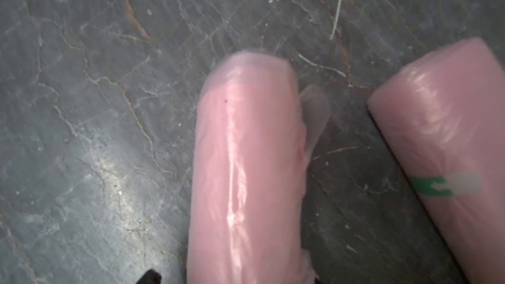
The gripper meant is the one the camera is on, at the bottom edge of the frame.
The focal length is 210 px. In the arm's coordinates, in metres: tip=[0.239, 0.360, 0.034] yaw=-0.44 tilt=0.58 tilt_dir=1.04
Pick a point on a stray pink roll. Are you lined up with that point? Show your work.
Stray pink roll: at (450, 112)
Going straight down, the gripper lands at: (229, 261)
Gap right in the picture ≈ 0.092 m
Gap up in the picture ≈ 0.071 m
Picture right, in the arm's axes = (cos(yaw), sin(yaw)) = (cos(-0.44), sin(-0.44)) = (0.905, -0.426)
Picture up, in the arm's axes = (-sin(yaw), cos(yaw)) = (0.426, 0.905)
Move = gap right * picture right + gap up * picture up = 0.092 * (0.905, -0.426) + 0.071 * (0.426, 0.905) = (0.114, 0.025) m
Goal = tip + move = (0.239, 0.360) + (0.114, 0.025) = (0.353, 0.385) m
Length of the move = sqrt(0.114^2 + 0.025^2) = 0.117 m
Lined up (within 0.02 m)? 0.117 >= 0.02, so no
